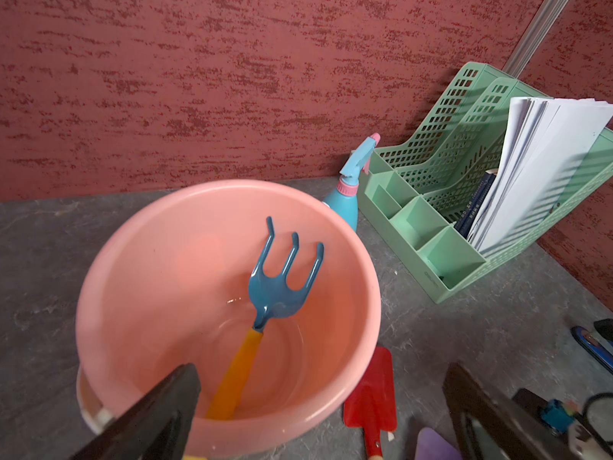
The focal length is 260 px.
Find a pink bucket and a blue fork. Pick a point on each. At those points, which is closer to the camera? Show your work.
Pink bucket: at (227, 183), depth ≈ 26.6 cm
Blue fork: at (283, 275), depth ≈ 29.4 cm
Compare the depths: 26.6 < 29.4
Answer: pink bucket
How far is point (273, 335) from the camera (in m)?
0.35
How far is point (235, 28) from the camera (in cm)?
38.5
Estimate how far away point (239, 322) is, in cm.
34.7
